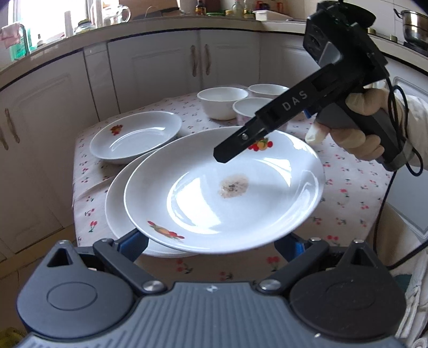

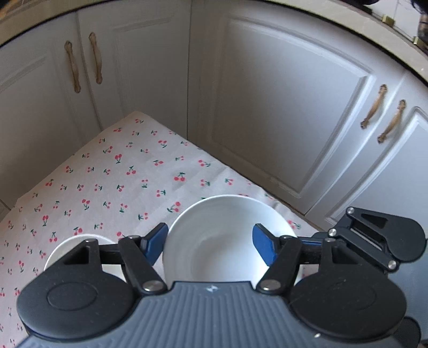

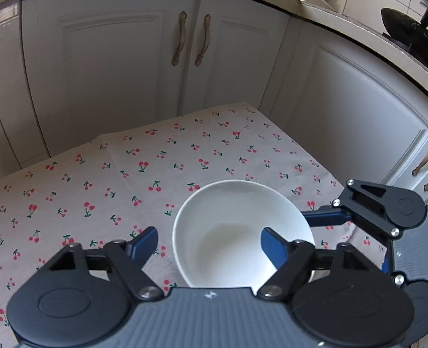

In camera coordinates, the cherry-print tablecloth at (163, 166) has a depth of 25 centimetres.
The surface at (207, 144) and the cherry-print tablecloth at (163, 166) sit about 8 centimetres from each other.
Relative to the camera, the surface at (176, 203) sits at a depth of 22 centimetres.
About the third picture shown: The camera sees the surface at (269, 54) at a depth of 63 centimetres.
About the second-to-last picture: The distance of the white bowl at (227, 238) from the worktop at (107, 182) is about 19 centimetres.
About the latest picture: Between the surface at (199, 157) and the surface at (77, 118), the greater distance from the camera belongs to the surface at (77, 118).
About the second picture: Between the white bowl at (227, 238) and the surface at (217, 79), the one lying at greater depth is the surface at (217, 79).
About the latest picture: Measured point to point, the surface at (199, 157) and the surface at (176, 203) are 8 centimetres apart.
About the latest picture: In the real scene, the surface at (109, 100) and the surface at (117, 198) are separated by 33 centimetres, point to point.
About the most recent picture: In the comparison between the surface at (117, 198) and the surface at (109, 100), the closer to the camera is the surface at (117, 198).
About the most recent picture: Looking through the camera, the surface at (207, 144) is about 29 centimetres away.
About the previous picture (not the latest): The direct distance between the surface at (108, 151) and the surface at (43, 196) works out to 14 centimetres.
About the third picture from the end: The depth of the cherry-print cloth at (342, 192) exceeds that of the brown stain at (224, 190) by 5 centimetres.
